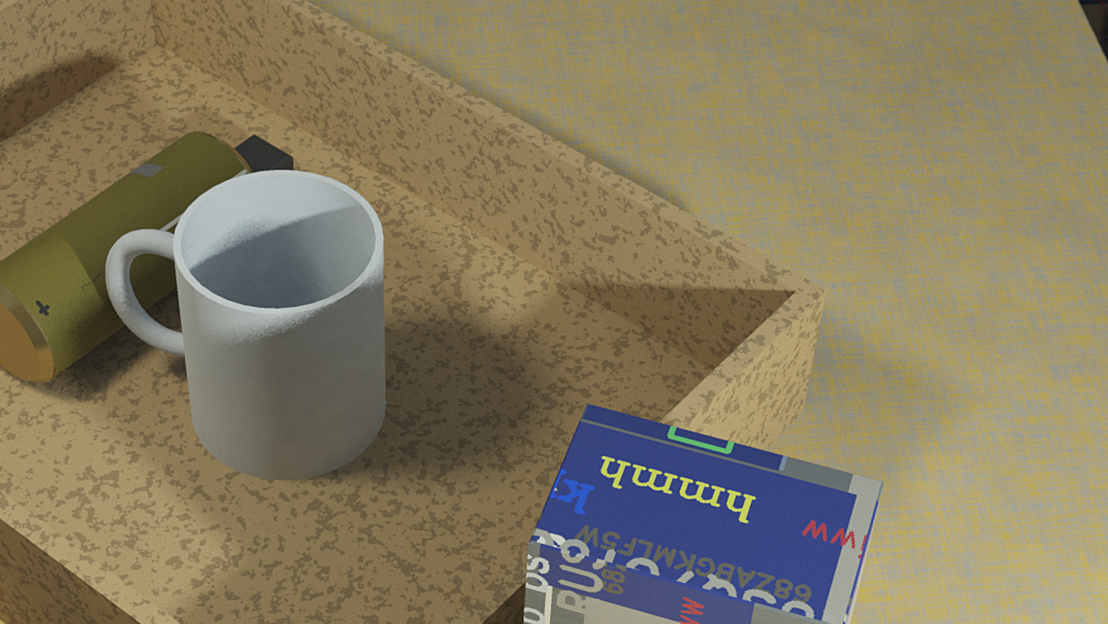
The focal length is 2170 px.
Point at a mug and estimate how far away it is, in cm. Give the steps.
Pixel: (267, 360)
Opposite edges: (207, 191), (352, 460)
Span in pixels = √((352 − 207)² + (460 − 191)²) = 306 px
Actual span ≈ 12.8 cm
Depth = focal length × actual span / span in pixels = 2170 × 12.8 / 306 = 90.8 cm
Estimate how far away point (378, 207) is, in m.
1.02
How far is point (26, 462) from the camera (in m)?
0.91
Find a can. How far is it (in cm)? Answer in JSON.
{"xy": [74, 253], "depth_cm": 92.1}
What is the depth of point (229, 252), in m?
0.91
